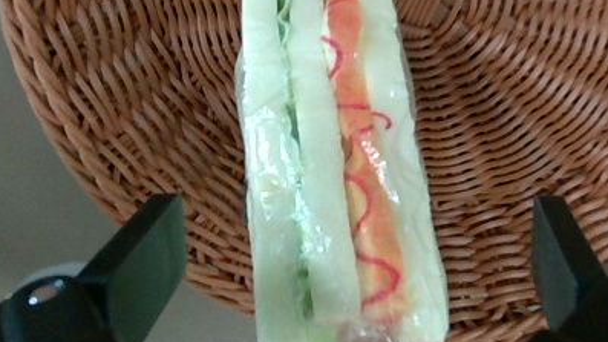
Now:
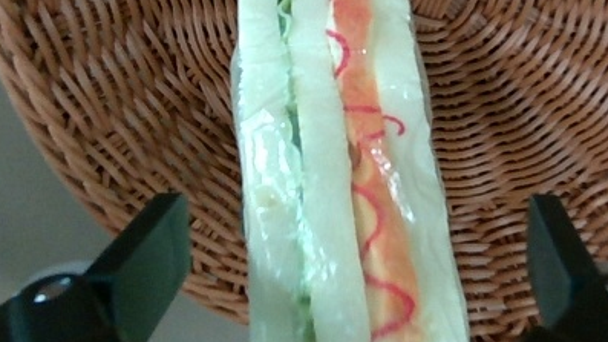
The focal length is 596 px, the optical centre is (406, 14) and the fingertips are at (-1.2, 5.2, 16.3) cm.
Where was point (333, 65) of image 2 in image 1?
[327, 67]
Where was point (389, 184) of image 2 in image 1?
[377, 171]
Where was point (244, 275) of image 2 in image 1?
[244, 265]
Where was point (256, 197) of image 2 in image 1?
[259, 183]
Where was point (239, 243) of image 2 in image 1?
[239, 235]
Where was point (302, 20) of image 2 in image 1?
[299, 27]
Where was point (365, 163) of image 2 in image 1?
[356, 154]
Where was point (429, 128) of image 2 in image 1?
[414, 124]
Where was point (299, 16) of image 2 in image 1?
[297, 23]
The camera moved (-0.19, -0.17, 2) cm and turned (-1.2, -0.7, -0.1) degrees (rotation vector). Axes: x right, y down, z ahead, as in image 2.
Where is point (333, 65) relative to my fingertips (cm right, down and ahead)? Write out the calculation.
Match in image 1: (327, 67)
Lens distortion: small
With the camera's turn undone = (327, 67) rotated by (1.2, 0.7, 0.1) degrees = (334, 54)
Shift in y = 54 - 65 = -11 px
Pixels from centre = 54 - 14 = 40 px
Depth = (focal length · move down - pixels from centre · move ahead) / shift = (596 · (-0.17) - 40 · 2) / (-11) = (-101.32 - 80) / (-11) = -181.32 / (-11) = 16.5 cm
Right of the camera = (x - centre x) · depth / focal length = (333 - 406) · 16.5 / 596 = -2.0 cm
Down from the camera = (y - centre y) · depth / focal length = (65 - 14) · 16.5 / 596 = 1.4 cm
Offset = (right, down, depth) - fingertips = (-2.0, 1.4, 16.5) - (-1.2, 5.2, 16.3) = (-0.8, -3.8, 0.2) cm
Would the fingertips close on that exact spot? no
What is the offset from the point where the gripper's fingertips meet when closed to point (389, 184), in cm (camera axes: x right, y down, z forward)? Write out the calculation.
Match in image 1: (377, 171)
Lens distortion: small
With the camera's turn undone = (377, 171) rotated by (1.2, 0.7, 0.1) degrees = (384, 158)
Shift in y = 158 - 184 = -26 px
Pixels from centre = 158 - 14 = 144 px
Depth = (focal length · move down - pixels from centre · move ahead) / shift = (596 · (-0.17) - 144 · 2) / (-26) = (-101.32 - 288) / (-26) = -389.32 / (-26) = 15.0 cm
Right of the camera = (x - centre x) · depth / focal length = (389 - 406) · 15.0 / 596 = -0.4 cm
Down from the camera = (y - centre y) · depth / focal length = (184 - 14) · 15.0 / 596 = 4.3 cm
Offset = (right, down, depth) - fingertips = (-0.4, 4.3, 15.0) - (-1.2, 5.2, 16.3) = (0.8, -0.9, -1.3) cm
Would the fingertips close on that exact spot? maybe
